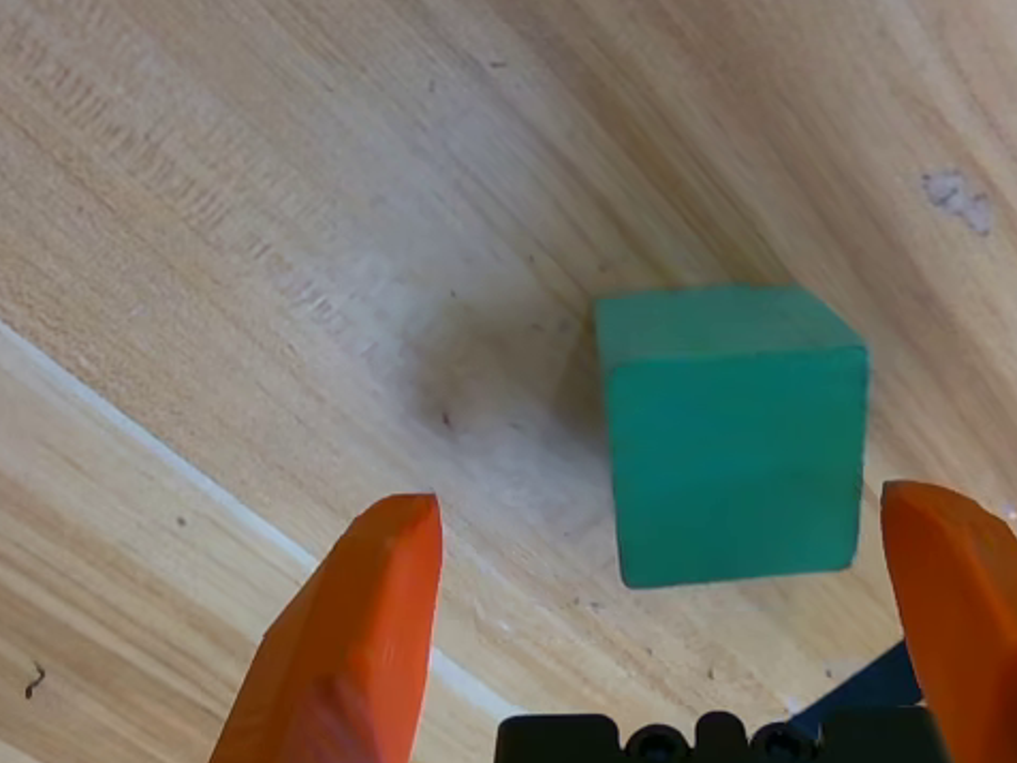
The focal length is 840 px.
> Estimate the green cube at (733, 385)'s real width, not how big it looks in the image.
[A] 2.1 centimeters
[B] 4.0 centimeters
B
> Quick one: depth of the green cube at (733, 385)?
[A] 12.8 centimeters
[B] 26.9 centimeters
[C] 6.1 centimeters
A
